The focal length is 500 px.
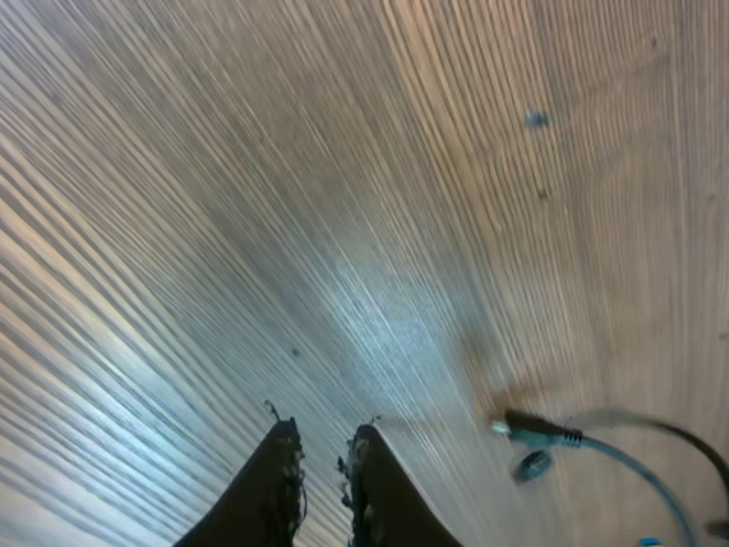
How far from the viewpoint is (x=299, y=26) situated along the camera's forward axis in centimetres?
15.1

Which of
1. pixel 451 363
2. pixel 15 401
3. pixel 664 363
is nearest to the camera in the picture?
pixel 15 401

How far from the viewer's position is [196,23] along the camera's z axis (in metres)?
0.14

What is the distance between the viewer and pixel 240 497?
0.209 ft

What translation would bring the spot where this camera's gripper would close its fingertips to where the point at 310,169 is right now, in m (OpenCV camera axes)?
(-0.012, -0.072, 0.083)

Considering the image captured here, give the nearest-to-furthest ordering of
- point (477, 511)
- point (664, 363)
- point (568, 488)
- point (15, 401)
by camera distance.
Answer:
1. point (15, 401)
2. point (664, 363)
3. point (477, 511)
4. point (568, 488)

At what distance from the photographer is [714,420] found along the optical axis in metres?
0.40

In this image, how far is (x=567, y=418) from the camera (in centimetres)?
33.2

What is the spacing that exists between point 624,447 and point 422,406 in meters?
0.20

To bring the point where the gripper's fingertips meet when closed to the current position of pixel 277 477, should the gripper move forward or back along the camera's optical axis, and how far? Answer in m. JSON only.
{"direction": "back", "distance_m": 0.025}

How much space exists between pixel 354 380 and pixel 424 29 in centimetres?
16.0

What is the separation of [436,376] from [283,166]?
5.77 inches

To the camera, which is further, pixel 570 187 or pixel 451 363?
pixel 451 363

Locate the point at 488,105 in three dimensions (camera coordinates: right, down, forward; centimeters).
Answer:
(4.6, -6.3, 18.7)

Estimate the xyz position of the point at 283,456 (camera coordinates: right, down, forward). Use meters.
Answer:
(-0.013, 0.029, 0.077)

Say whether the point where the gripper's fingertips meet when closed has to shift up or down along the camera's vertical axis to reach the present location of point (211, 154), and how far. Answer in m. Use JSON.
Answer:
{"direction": "up", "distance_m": 0.074}

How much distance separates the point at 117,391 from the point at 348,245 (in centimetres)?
11.8

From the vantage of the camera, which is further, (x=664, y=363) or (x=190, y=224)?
(x=664, y=363)

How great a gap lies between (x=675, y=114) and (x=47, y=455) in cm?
31.5

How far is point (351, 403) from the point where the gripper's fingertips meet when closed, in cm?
16.5

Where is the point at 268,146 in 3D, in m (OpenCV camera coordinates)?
(-0.033, -0.044, 0.168)

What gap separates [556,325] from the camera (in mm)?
274

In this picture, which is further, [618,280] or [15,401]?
[618,280]

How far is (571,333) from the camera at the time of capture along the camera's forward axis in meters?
0.28

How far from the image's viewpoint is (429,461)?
31.1 centimetres

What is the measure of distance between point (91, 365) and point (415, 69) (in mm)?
170

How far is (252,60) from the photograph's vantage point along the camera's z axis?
15.2cm
